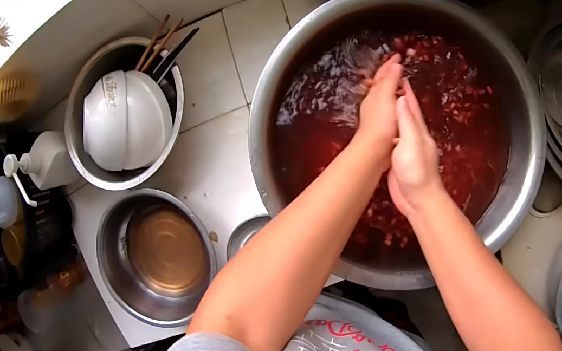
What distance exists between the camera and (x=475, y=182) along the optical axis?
0.459m

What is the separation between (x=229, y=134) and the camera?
1.762 ft

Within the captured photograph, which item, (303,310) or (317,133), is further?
(317,133)

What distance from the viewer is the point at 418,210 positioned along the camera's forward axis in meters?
0.334

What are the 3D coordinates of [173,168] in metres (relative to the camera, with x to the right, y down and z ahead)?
(-0.177, -0.015, 0.527)

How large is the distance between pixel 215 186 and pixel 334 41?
28.9 cm

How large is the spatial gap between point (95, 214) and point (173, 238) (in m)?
0.181

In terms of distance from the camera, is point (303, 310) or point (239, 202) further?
point (239, 202)

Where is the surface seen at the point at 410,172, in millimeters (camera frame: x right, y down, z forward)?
(133, -5, 327)

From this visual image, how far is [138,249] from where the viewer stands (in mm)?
556

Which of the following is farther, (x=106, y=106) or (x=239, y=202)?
(x=239, y=202)

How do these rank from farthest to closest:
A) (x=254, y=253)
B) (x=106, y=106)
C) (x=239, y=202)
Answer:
(x=239, y=202) → (x=106, y=106) → (x=254, y=253)

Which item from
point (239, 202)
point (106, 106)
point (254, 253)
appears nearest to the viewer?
point (254, 253)

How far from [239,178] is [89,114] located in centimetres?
26.8

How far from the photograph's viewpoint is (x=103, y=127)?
0.427 meters

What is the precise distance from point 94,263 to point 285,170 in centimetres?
43.5

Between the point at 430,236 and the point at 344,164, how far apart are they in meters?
0.121

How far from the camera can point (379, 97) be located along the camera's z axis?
14.28 inches

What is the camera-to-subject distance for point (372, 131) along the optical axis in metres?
0.357

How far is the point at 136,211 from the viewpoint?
0.543m

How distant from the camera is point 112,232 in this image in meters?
0.517

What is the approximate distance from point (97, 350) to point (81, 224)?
0.260m

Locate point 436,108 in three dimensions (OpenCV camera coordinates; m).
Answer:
(0.223, -0.105, 0.449)
